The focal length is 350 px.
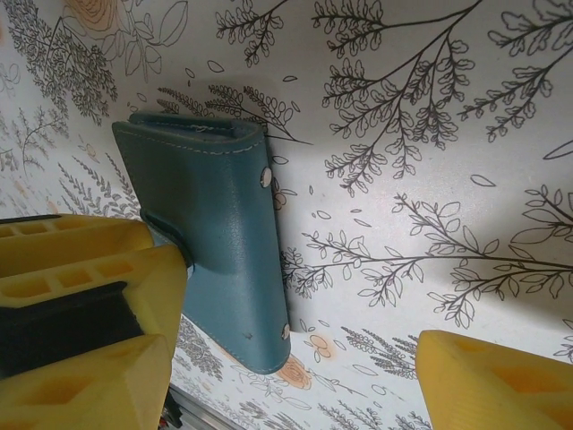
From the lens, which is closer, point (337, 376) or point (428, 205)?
point (428, 205)

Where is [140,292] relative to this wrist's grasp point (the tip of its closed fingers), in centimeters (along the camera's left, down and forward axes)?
(4.4, -1.3, 0.7)

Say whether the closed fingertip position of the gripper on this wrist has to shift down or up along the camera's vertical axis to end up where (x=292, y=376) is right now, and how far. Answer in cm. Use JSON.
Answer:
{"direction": "down", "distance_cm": 5.3}

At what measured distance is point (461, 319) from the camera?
0.11 metres

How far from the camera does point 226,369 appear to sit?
9.51 inches

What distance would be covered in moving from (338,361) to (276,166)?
0.10 meters

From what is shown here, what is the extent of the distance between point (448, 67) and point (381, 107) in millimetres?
18

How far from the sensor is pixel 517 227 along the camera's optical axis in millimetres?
85

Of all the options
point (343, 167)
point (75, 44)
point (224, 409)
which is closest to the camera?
point (343, 167)

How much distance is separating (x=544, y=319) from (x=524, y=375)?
0.097 ft

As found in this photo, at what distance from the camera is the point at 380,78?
86 millimetres

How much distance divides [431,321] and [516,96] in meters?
0.07

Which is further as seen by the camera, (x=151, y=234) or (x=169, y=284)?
(x=151, y=234)

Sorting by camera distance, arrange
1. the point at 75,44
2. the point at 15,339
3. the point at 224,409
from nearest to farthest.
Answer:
the point at 15,339
the point at 75,44
the point at 224,409

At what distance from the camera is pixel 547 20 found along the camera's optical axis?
0.06 m

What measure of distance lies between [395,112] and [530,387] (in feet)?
0.22

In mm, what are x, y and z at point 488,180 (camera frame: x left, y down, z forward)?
(-48, -8, 83)

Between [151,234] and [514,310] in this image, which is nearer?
[514,310]

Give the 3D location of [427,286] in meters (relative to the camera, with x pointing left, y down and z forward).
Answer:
(-0.043, 0.022, 0.109)

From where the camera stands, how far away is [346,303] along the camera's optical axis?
0.443ft

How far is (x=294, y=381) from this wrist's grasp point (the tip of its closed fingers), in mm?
115

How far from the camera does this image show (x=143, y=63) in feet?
0.44

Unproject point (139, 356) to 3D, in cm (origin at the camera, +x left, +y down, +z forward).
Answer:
(3.3, 3.2, 7.7)

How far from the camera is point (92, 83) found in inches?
6.33

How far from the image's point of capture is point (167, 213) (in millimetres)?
138

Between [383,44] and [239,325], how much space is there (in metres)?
0.11

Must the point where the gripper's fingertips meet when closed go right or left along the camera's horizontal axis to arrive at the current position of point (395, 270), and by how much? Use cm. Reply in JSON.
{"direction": "right", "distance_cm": 3.3}
